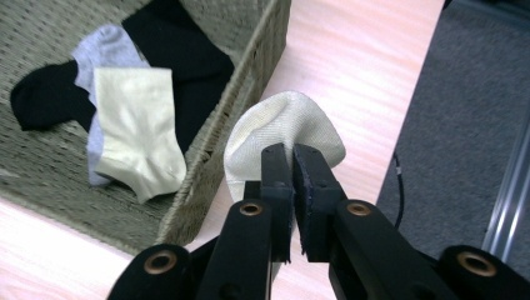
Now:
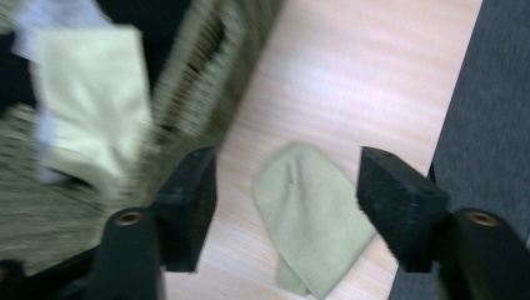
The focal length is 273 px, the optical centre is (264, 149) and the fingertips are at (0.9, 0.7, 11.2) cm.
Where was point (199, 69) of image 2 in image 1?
[228, 113]
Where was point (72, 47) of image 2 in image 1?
[120, 81]
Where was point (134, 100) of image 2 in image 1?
[164, 123]
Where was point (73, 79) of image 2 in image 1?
[120, 105]
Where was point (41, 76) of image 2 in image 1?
[92, 101]
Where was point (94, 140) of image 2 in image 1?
[133, 153]
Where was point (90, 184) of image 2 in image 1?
[129, 187]
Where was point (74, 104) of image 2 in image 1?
[120, 125]
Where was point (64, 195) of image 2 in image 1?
[103, 194]
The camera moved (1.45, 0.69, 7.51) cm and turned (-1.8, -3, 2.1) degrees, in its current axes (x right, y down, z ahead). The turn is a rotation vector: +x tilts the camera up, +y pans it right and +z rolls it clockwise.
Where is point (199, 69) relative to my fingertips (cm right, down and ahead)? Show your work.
In image 1: (228, 113)
Lens distortion: small
Without the rotation = (228, 113) rotated by (1.8, 3, -2.1) degrees = (241, 106)
Parallax in x = 241 - 199 = 42 px
Pixels from centre = 241 - 264 = -23 px
Depth = (focal length · move right - pixels from centre · move ahead) / parallax = (273 · 1.45 - (-23) · 7.51) / 42 = (395.85 - (-172.73)) / 42 = 568.58 / 42 = 13.5 cm
Right of the camera = (x - centre x) · depth / focal length = (199 - 264) · 13.5 / 273 = -3.2 cm
Down from the camera = (y - centre y) · depth / focal length = (69 - 149) · 13.5 / 273 = -4.0 cm
From the fingertips = (right, down, depth) - fingertips = (-3.2, -4.0, 13.5) - (0.9, 0.7, 11.2) = (-4.1, -4.7, 2.3) cm
Would closing now pinch that exact spot? no
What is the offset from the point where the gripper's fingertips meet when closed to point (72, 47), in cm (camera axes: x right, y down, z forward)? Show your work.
In image 1: (120, 81)
Lens distortion: small
Without the rotation = (120, 81) rotated by (1.8, 3, -2.1) degrees = (134, 79)
Parallax in x = 134 - 72 = 62 px
Pixels from centre = 134 - 264 = -130 px
Depth = (focal length · move right - pixels from centre · move ahead) / parallax = (273 · 1.45 - (-130) · 7.51) / 62 = (395.85 - (-976.3)) / 62 = 1372.15 / 62 = 22.1 cm
Right of the camera ≈ -15.7 cm
Down from the camera ≈ -8.4 cm
From the fingertips = (right, down, depth) - fingertips = (-15.7, -8.4, 22.1) - (0.9, 0.7, 11.2) = (-16.6, -9.1, 10.9) cm
Would closing now pinch that exact spot? no
